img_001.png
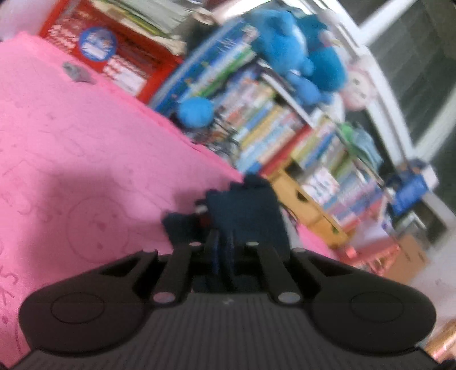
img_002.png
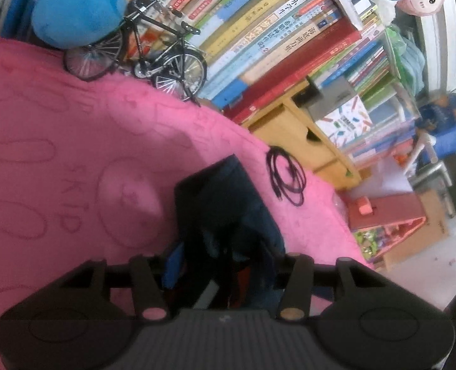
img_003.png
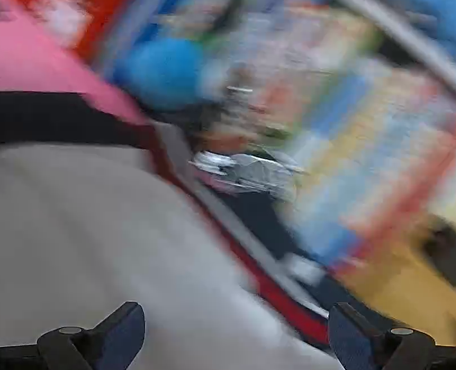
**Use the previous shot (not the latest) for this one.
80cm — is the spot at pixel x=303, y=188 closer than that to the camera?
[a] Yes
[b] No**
[a] Yes

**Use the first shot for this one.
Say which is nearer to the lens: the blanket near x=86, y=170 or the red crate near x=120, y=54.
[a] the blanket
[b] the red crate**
[a] the blanket

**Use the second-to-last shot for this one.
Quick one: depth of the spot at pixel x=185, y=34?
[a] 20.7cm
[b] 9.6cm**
[a] 20.7cm

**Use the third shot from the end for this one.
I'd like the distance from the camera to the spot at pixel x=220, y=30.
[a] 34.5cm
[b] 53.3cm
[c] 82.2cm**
[a] 34.5cm

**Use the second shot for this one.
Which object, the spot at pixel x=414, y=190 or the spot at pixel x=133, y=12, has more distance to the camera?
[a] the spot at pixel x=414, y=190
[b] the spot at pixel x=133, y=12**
[a] the spot at pixel x=414, y=190

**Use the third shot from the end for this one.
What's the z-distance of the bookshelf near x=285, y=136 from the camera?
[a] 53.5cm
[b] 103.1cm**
[a] 53.5cm

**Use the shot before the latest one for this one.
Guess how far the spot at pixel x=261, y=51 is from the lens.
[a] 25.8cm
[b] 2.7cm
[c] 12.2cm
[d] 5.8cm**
[a] 25.8cm

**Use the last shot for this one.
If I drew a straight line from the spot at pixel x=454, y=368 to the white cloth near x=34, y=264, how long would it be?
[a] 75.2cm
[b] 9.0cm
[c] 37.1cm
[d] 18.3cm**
[d] 18.3cm

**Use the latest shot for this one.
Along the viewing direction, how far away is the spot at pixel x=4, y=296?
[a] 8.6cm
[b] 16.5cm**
[b] 16.5cm

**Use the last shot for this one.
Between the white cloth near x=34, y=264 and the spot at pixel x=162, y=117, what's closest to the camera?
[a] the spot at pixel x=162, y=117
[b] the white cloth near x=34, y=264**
[b] the white cloth near x=34, y=264

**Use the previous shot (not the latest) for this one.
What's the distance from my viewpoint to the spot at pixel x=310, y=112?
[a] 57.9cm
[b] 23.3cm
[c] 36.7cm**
[c] 36.7cm

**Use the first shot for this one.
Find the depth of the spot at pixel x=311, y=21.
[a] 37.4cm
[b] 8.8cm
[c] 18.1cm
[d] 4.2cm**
[a] 37.4cm

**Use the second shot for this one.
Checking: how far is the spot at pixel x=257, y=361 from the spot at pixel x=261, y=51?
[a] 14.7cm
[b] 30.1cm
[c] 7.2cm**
[b] 30.1cm

